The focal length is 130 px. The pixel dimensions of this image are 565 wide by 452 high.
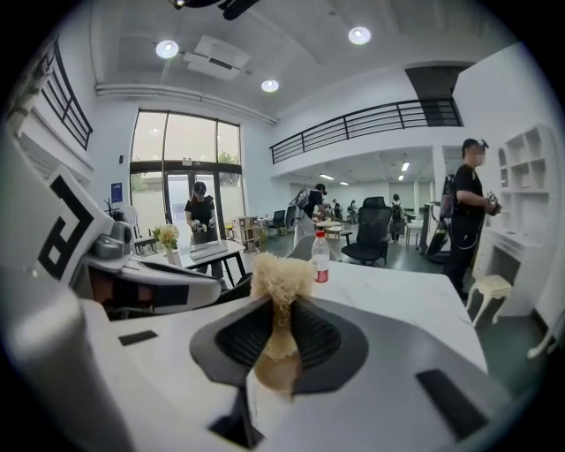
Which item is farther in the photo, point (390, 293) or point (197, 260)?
point (197, 260)

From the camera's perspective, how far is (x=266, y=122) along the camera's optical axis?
14.808 feet

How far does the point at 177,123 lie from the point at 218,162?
6.036 feet

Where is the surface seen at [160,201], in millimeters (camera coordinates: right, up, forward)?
(-3355, 751, 2816)

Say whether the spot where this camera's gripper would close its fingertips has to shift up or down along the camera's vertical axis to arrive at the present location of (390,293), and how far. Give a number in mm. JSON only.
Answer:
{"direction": "down", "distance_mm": 175}

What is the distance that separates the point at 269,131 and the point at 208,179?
10.627 ft

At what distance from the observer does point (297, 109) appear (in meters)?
3.88

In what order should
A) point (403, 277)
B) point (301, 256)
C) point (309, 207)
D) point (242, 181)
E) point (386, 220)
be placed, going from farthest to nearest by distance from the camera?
point (242, 181) → point (309, 207) → point (386, 220) → point (301, 256) → point (403, 277)

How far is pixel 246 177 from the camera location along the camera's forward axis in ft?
14.22

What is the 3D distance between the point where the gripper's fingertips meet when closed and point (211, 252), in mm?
1095

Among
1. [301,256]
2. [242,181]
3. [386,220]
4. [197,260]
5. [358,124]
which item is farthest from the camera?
[242,181]

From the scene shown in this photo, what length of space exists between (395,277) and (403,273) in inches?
2.50

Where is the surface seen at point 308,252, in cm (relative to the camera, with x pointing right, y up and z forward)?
(22.0, -21.1, 116.7)

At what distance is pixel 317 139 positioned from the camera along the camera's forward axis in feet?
12.14

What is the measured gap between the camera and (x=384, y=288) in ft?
1.34

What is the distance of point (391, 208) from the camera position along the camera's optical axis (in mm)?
1520

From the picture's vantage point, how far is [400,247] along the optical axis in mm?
2634

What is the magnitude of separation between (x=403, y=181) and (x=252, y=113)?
750.5 centimetres

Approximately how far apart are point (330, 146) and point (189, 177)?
421.2 centimetres

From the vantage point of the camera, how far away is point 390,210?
1526 millimetres

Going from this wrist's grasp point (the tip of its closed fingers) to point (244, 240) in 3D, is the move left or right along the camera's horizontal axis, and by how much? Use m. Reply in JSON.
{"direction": "left", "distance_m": 0.977}

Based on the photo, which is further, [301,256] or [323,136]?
[323,136]

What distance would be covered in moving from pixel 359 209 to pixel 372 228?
366 millimetres

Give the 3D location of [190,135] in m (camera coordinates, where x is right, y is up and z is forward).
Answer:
(-2.832, 2.843, 3.048)

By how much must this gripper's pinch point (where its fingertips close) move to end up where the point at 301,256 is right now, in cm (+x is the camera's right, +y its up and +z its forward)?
(16.3, -18.8, 105.4)

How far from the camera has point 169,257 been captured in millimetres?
777

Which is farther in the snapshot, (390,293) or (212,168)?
(212,168)
